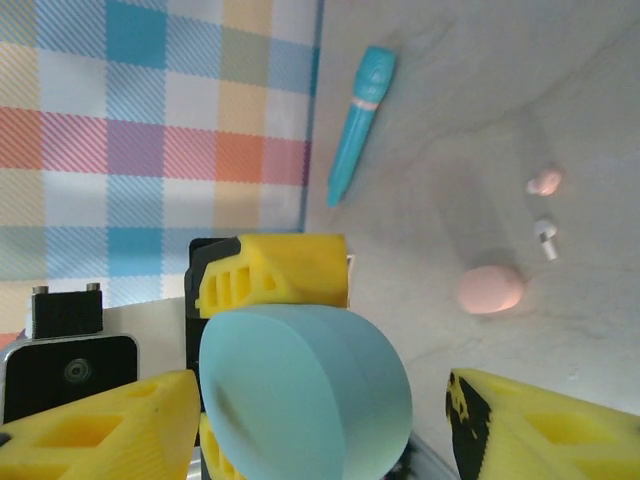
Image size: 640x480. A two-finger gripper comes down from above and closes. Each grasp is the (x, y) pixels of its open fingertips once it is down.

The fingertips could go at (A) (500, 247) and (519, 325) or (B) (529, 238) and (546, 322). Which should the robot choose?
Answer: A

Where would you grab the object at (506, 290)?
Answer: [[489, 255], [502, 323]]

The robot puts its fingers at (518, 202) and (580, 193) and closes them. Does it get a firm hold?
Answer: No

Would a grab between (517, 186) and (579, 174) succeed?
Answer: Yes

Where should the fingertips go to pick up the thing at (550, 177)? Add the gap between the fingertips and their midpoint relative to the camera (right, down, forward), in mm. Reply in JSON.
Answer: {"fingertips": [[543, 207], [549, 159]], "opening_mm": 39, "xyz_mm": [189, -47, 319]}

